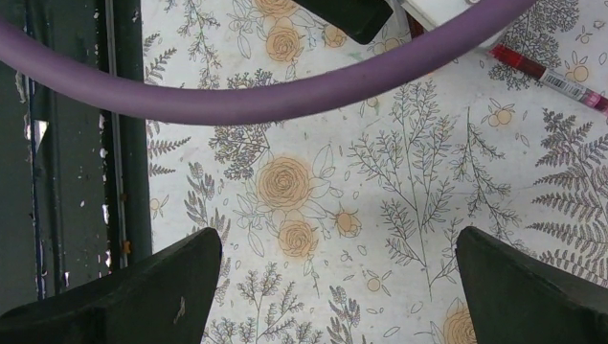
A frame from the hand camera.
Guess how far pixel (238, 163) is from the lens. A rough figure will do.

32 cm

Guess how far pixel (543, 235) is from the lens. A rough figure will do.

27 cm

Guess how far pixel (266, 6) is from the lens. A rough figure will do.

33 cm

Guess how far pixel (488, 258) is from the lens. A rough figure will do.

11 cm

